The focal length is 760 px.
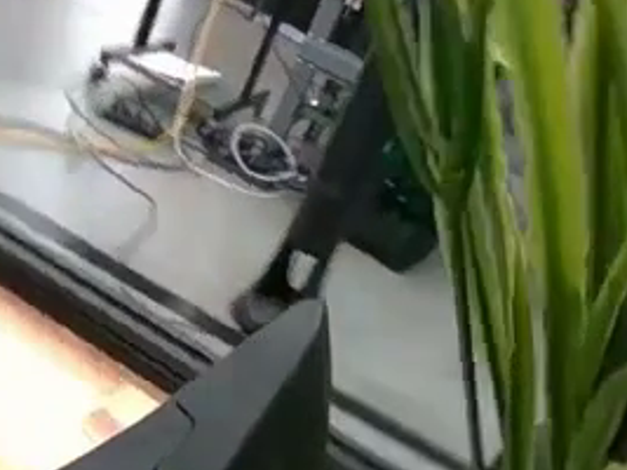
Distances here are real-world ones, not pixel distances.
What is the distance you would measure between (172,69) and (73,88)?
0.41m

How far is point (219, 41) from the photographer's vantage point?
3.26 m

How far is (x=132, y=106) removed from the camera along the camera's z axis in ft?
9.76

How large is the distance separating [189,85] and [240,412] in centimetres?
310.1

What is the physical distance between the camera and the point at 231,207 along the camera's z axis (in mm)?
2653

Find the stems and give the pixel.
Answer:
[555,184]

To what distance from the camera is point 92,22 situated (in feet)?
12.25

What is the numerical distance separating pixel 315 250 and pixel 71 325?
1601 millimetres

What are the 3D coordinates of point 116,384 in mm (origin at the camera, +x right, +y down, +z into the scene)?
(-89, 68, 359)

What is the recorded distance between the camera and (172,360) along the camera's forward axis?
1.192ft

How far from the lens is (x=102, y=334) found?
0.37 meters

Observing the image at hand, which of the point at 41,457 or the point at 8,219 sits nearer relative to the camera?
the point at 41,457

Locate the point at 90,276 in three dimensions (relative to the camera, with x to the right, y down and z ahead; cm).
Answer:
(-11.0, 2.0, 39.2)

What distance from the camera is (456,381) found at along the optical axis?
2.27 m

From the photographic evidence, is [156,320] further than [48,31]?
No

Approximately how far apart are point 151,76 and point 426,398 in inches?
69.14

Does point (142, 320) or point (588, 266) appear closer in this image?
point (588, 266)

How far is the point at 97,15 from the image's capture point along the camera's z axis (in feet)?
12.64
